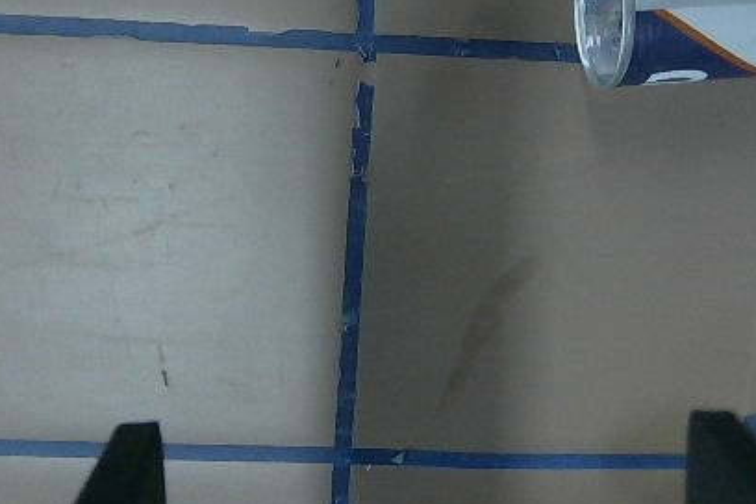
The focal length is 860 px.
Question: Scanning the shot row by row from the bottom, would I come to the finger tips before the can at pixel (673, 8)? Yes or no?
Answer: yes

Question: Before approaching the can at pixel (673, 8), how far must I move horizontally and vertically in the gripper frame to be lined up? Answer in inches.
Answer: right by 5.3 in and up by 3.5 in

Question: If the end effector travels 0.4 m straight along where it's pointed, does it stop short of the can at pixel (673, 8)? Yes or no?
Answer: no

